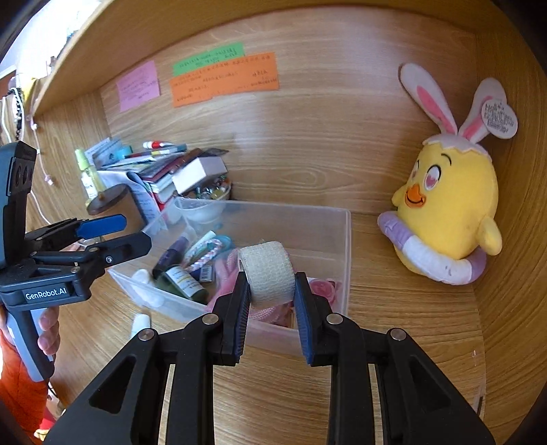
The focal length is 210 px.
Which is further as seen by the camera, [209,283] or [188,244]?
[188,244]

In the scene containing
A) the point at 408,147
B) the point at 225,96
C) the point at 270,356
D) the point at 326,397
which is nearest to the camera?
the point at 326,397

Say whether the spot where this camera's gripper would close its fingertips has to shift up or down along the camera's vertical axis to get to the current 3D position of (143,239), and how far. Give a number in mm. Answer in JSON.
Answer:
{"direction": "up", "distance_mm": 27}

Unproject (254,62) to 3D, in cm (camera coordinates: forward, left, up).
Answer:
(24.8, 2.2, 24.8)

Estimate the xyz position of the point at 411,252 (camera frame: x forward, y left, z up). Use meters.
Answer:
(0.177, -0.143, -0.025)

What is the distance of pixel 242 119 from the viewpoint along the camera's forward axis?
317 millimetres

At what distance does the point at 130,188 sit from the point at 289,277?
1.155ft

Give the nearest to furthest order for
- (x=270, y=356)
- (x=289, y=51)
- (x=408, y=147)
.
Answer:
1. (x=270, y=356)
2. (x=289, y=51)
3. (x=408, y=147)

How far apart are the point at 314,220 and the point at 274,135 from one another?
0.158 metres

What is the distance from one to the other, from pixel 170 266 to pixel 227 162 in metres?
0.228

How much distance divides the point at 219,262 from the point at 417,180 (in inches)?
10.27

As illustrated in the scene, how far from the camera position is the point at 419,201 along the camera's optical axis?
18.9 cm

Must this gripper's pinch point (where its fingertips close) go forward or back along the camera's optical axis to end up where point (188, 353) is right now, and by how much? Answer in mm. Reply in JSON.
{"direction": "back", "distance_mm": 71}

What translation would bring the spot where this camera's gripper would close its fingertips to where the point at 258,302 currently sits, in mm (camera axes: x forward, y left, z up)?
(-17, 7, -5)

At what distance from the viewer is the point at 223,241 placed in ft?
0.990

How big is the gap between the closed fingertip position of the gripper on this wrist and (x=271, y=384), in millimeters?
117

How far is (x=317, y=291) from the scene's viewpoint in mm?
207

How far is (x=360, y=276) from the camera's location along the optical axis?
0.250m

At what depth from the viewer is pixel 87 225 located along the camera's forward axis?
15.4cm

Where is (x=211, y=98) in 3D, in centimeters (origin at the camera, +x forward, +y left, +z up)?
(30.5, 9.9, 22.1)

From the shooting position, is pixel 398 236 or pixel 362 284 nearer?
pixel 398 236

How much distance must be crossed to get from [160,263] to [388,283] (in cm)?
28.7

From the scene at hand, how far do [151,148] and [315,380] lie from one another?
1.602 feet

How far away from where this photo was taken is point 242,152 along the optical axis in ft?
1.164

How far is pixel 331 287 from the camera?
0.686 feet

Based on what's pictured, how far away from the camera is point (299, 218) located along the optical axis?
0.265 metres
